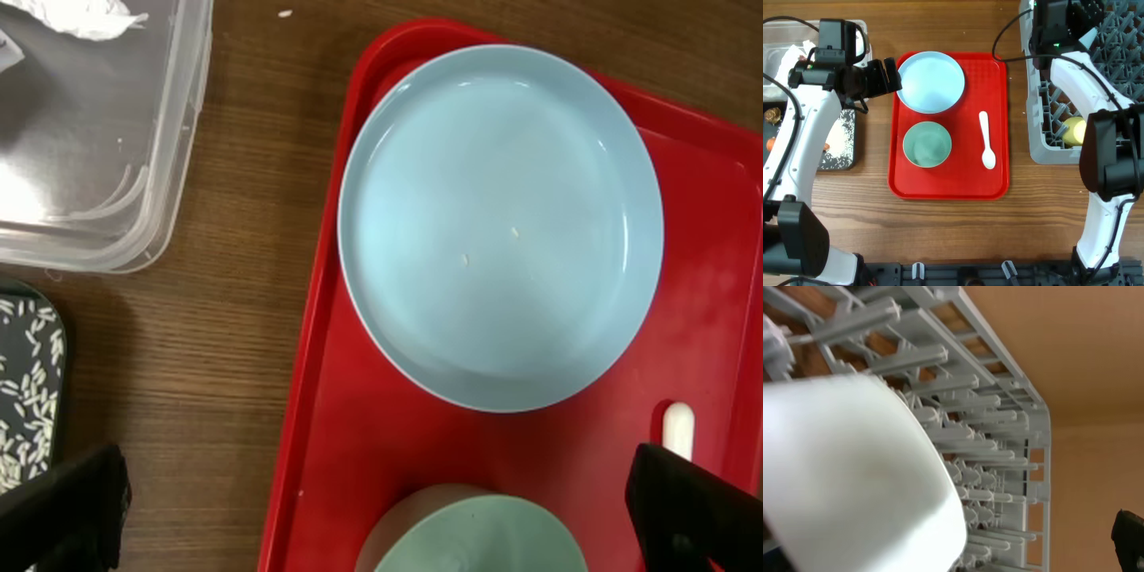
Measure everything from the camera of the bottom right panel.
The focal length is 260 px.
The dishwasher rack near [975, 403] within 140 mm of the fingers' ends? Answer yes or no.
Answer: No.
